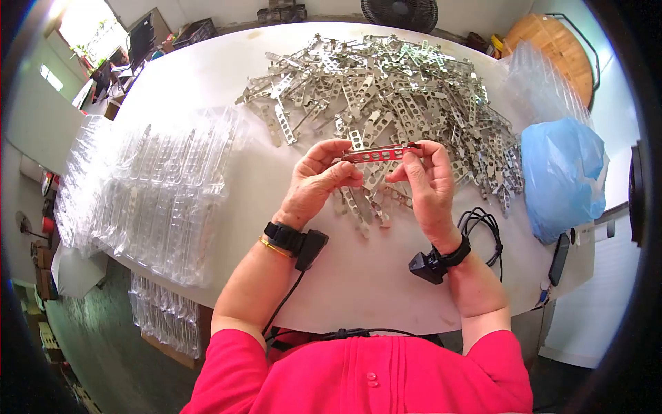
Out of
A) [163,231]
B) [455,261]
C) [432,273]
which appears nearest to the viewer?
[455,261]

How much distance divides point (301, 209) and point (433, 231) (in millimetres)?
199

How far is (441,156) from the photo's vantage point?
0.25m

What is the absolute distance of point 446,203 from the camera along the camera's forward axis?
25.2cm

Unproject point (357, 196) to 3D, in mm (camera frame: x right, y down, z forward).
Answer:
(65, 4, 390)

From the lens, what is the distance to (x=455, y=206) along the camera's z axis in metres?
0.38

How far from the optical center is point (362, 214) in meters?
0.38

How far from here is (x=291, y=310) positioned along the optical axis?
0.34 meters

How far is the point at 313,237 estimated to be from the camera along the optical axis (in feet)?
1.09

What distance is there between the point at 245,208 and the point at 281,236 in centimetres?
14.4

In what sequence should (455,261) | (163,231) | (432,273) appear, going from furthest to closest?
(163,231)
(432,273)
(455,261)

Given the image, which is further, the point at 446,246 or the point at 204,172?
the point at 204,172

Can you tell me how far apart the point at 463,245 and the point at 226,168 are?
1.404 feet

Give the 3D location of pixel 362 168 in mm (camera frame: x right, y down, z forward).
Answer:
(75, -47, 388)

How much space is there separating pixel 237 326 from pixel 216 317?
4.0 centimetres

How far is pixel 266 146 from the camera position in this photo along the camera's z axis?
17.04 inches

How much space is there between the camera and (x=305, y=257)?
32.9 centimetres

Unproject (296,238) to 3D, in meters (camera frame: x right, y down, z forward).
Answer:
(-0.041, 0.070, 0.325)

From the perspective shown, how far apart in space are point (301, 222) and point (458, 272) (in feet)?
0.89

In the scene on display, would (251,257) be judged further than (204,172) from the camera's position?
No

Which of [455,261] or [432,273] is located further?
[432,273]

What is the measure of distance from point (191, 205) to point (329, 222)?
26.2 centimetres

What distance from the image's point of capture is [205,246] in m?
0.34
